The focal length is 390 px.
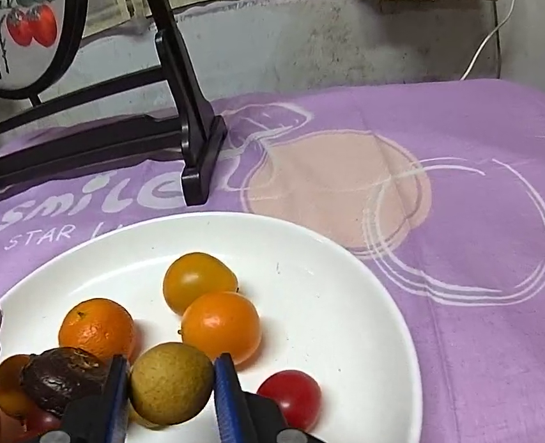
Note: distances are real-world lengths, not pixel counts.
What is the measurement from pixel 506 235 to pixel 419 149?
0.117 metres

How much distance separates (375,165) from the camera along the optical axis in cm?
30.9

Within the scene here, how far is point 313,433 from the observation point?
15.2 cm

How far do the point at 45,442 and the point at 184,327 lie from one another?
4.55 inches

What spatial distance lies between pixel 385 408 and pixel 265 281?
107mm

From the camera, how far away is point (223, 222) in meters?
0.248

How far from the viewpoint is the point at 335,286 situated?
0.655 feet

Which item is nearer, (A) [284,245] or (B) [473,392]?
(B) [473,392]

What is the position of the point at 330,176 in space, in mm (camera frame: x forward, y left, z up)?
(312, -47, 36)

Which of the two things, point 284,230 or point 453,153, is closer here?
point 284,230

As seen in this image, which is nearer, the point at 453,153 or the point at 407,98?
the point at 453,153

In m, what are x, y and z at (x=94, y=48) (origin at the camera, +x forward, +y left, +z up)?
(0.896, 0.440, 0.474)

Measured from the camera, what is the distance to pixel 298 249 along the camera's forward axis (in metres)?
0.222

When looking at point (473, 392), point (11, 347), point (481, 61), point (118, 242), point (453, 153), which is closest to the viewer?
point (473, 392)

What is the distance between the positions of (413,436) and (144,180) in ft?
1.078

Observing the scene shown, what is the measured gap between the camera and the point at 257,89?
974 mm

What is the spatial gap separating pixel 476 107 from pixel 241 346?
0.359 metres

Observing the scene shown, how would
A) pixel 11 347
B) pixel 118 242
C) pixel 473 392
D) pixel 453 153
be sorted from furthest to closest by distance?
pixel 453 153
pixel 118 242
pixel 11 347
pixel 473 392

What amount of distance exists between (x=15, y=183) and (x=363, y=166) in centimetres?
40.1

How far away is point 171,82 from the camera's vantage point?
0.335m

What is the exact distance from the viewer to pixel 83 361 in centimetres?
14.8

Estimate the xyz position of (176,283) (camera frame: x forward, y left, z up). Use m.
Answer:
(0.200, 0.050, -0.032)

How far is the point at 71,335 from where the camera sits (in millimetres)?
176
